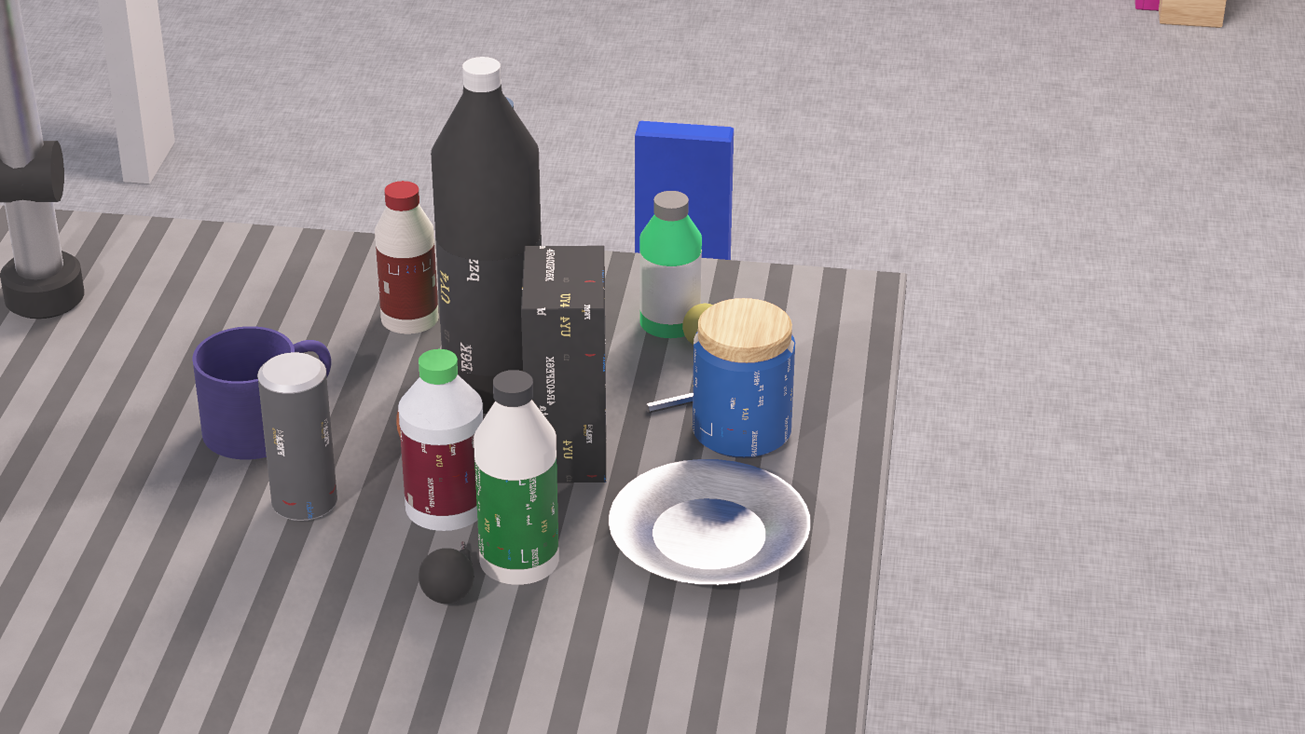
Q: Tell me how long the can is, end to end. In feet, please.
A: Probably 0.5 ft.
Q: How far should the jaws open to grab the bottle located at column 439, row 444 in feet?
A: I'd say 0.2 ft.
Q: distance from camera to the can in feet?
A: The can sits about 6.3 ft away.
